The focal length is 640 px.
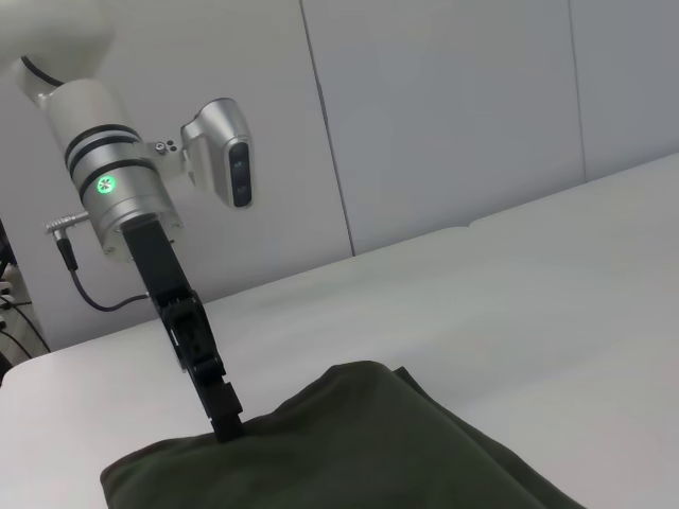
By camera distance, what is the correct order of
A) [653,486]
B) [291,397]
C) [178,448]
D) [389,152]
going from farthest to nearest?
[389,152]
[291,397]
[178,448]
[653,486]

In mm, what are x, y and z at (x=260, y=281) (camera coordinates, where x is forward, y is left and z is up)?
(857, 114, -33)

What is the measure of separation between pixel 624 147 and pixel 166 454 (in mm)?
835

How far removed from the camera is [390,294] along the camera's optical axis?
69.9 cm

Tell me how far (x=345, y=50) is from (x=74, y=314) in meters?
0.472

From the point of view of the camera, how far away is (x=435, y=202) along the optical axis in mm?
913

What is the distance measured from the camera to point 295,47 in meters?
0.804

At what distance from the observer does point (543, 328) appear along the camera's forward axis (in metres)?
0.539

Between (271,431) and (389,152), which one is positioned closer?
(271,431)

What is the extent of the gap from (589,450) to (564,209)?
0.538m

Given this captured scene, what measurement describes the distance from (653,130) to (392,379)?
73.9cm

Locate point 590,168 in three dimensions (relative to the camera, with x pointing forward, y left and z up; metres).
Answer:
(0.983, -0.372, 0.135)

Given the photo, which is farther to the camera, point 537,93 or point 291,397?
point 537,93

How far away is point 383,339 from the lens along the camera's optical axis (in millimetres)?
589

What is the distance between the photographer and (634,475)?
348 millimetres

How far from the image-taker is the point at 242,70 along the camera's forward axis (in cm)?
79.0

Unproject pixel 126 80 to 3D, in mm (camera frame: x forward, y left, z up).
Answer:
(752, 254, 205)

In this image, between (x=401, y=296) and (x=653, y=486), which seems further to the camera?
(x=401, y=296)

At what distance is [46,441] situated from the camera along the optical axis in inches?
21.26

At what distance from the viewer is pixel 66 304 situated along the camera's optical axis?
789 mm

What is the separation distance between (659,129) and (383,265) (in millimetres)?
529

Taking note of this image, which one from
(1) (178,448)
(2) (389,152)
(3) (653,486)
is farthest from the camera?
(2) (389,152)

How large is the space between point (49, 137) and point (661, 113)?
870mm
